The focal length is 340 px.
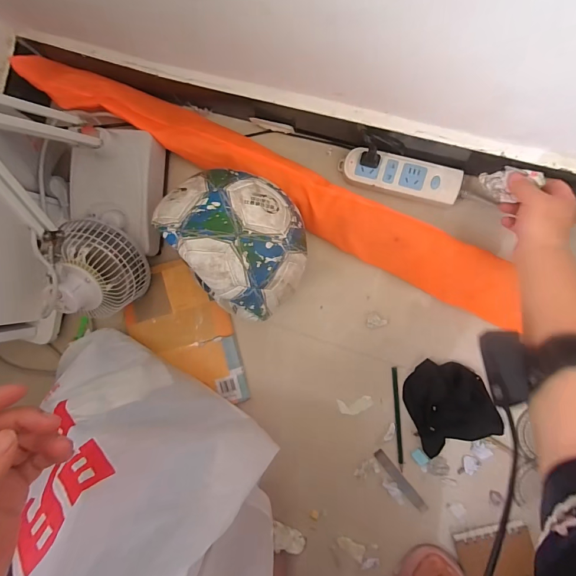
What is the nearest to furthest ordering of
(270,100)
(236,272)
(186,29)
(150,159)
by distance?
1. (236,272)
2. (270,100)
3. (150,159)
4. (186,29)

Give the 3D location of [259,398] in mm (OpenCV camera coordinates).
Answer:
(-47, 184, 570)

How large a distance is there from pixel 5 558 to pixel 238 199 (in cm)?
34.6

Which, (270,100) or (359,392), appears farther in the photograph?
(359,392)

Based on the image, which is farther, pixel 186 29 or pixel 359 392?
pixel 186 29

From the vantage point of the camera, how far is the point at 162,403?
1.539ft

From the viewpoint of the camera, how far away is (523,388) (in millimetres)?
305

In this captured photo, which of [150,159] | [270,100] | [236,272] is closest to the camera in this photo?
[236,272]

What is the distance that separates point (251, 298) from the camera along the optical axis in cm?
41.2

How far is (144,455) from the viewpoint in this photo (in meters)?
0.380

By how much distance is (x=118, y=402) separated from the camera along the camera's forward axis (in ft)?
1.486

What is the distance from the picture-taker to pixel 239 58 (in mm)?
752

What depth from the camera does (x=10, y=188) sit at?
0.384 meters

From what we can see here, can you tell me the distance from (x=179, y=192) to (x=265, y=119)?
21.5 centimetres

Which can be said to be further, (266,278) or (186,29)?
(186,29)

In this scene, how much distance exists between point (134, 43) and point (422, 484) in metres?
0.951

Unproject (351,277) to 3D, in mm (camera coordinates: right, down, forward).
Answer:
(101, -17, 543)

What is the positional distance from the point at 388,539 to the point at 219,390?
0.362 metres

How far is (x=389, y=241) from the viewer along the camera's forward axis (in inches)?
19.19

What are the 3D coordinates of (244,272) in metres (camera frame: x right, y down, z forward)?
(-0.050, -0.017, 0.389)

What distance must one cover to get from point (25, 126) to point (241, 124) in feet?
1.010

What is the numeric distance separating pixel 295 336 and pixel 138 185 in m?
0.347

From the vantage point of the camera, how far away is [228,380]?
0.565 m
